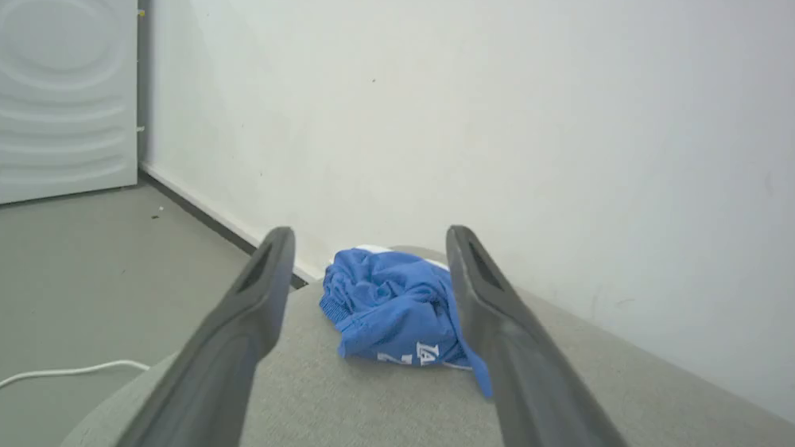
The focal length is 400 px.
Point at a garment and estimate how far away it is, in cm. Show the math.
Position in the image: (390, 307)
Opposite edges: (399, 363), (428, 260)
Span in the image = sqrt((428 - 399)**2 + (363 - 260)**2) = 107 px
Real span ~ 9.7 cm
Distance = focal length * real span / span in the image = 400 * 9.7 / 107 = 36.3 cm
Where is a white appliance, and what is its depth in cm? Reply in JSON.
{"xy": [37, 49], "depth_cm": 100.8}
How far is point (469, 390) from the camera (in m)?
0.337
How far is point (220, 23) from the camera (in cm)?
104.2
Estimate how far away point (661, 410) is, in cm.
35.6
